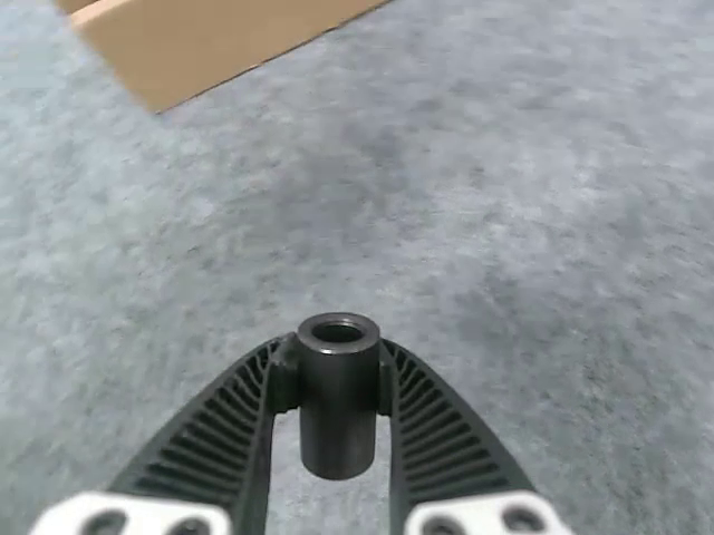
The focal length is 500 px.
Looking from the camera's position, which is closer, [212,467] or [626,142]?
[212,467]

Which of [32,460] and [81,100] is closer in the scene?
[32,460]

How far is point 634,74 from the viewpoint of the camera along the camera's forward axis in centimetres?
25.8

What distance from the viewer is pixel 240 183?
0.264 meters

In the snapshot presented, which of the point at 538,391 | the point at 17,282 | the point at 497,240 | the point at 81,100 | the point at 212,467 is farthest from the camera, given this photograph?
the point at 81,100

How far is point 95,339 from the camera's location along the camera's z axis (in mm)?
244

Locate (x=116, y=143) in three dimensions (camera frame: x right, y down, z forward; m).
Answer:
(-0.141, -0.070, 0.283)

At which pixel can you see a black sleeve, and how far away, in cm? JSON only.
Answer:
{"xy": [337, 402], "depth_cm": 10.9}

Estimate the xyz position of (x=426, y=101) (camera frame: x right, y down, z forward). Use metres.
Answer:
(0.031, -0.088, 0.268)

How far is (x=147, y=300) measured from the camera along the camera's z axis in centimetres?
24.7

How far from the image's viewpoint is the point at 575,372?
0.698 feet

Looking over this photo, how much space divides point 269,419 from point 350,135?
0.195 metres

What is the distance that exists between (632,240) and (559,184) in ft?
0.135

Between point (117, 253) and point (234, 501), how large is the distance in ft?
0.713

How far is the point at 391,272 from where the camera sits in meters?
0.237

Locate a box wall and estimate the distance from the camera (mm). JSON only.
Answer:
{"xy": [191, 38], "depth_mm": 255}

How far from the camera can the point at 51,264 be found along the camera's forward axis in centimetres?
26.1

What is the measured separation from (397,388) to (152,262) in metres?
0.190

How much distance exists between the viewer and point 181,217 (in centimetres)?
26.1
